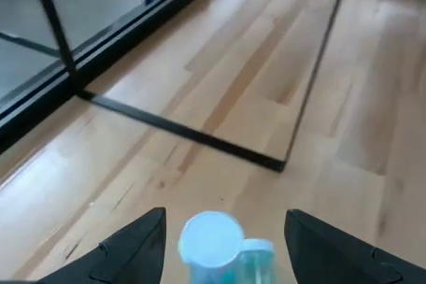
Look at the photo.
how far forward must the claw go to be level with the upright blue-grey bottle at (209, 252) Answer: 0.007 m from the fingertips.
